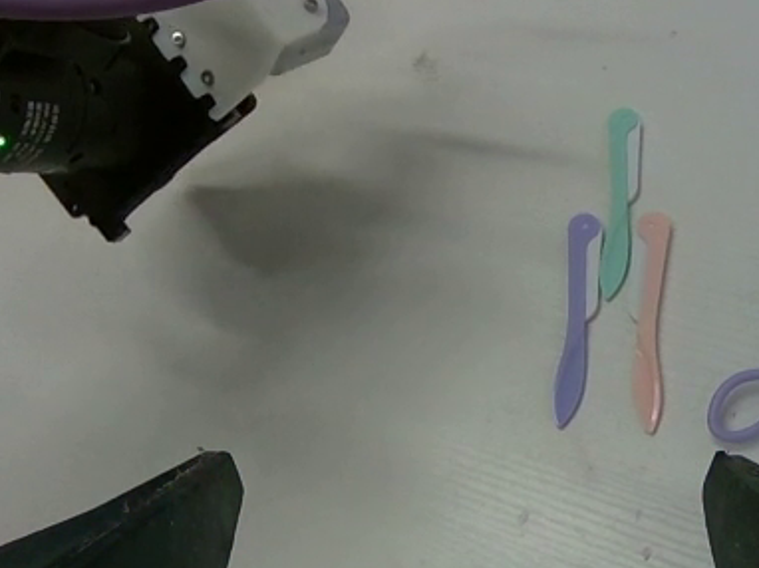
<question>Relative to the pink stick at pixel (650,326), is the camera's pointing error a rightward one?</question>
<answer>no</answer>
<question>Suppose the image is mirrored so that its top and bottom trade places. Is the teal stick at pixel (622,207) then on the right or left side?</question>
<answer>right</answer>
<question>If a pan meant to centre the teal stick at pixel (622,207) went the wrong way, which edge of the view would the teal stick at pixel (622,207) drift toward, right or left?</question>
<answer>right</answer>
